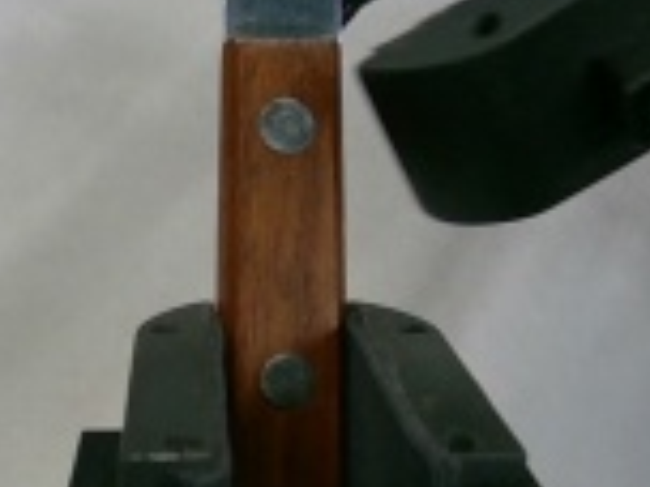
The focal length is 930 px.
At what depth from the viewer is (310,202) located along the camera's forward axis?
0.093 metres

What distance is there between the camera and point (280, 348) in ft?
0.299

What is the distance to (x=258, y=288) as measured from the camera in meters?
0.091

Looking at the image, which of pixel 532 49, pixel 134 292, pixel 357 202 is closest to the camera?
pixel 532 49

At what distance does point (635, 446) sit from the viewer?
8.48 inches

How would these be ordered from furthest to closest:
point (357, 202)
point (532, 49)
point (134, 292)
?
point (357, 202), point (134, 292), point (532, 49)

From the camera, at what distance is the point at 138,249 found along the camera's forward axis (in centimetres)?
20.7

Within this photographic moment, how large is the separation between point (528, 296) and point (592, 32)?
149 mm

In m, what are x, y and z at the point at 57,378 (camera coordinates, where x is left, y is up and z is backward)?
(0.056, -0.028, -0.186)

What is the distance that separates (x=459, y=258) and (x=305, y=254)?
0.462ft

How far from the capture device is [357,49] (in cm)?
25.4

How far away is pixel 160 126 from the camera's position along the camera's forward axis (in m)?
0.225

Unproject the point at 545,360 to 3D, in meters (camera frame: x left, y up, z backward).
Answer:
(-0.050, -0.028, -0.220)

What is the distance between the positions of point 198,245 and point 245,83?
0.122 metres

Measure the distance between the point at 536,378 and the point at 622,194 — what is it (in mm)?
63

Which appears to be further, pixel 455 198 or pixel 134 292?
pixel 134 292

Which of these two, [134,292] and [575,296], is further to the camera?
[575,296]

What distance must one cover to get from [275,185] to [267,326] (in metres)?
0.014

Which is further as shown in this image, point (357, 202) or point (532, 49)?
point (357, 202)

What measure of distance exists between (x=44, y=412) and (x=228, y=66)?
11.3 centimetres

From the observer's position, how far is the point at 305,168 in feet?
0.304

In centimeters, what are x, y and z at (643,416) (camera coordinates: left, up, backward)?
(-7.2, -4.0, -22.0)

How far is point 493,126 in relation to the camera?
8.7 centimetres
